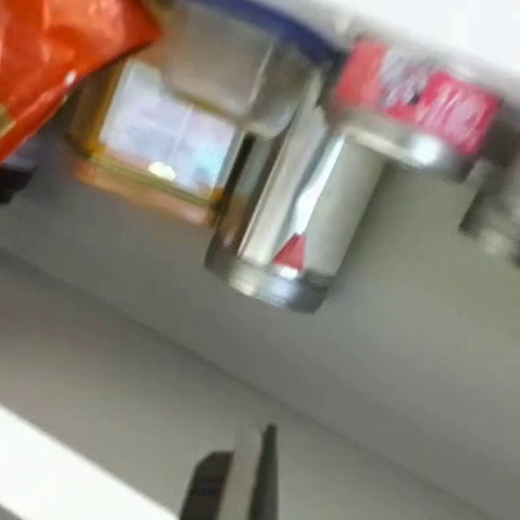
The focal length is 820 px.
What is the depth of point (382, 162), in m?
0.46
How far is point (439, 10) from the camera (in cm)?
28.7
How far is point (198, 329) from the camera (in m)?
0.57
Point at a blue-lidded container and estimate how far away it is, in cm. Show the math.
Pixel: (245, 56)
Edges: (171, 25), (308, 93)
Size in the image = sqrt((308 - 171)^2 + (93 - 25)^2) = 153 px
True size ≈ 7.0 cm
Depth = focal length * true size / size in the image = 820 * 7.0 / 153 = 37.5 cm
